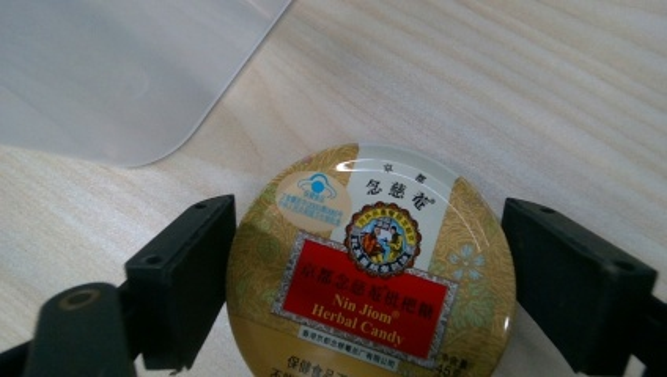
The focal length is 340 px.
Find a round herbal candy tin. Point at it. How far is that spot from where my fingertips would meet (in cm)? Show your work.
Where the fingertips would meet: pixel (360, 208), depth ≈ 11.2 cm
Round herbal candy tin: pixel (372, 272), depth ≈ 8.3 cm
Ahead = object depth - fingertip depth = 8.3 - 11.2 = -2.9 cm
Right of the fingertips ≈ 0.1 cm
Down from the fingertips ≈ 1.4 cm
Straight-line distance = √(ahead² + right² + down²) = √((-2.9)² + 0.1² + 1.4²) = 3.2 cm
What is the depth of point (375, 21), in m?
0.11
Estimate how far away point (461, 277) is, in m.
0.08
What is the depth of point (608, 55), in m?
0.11
